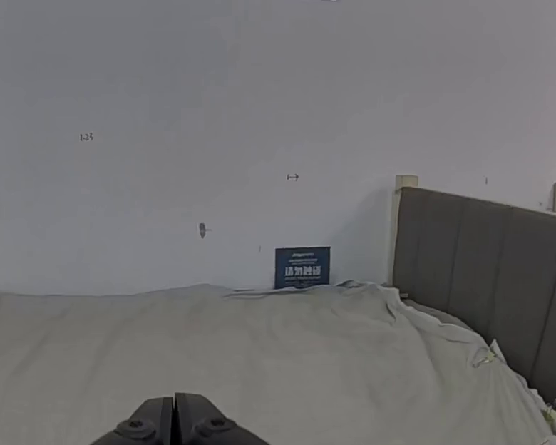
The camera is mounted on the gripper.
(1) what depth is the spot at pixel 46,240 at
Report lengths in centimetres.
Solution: ~109.0 centimetres
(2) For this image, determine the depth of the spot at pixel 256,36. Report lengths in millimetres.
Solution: ~1144 millimetres
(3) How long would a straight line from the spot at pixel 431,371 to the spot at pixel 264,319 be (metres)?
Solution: ~0.417 metres
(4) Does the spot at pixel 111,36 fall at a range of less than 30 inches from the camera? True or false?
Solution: false
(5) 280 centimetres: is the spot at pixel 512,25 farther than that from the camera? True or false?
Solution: false
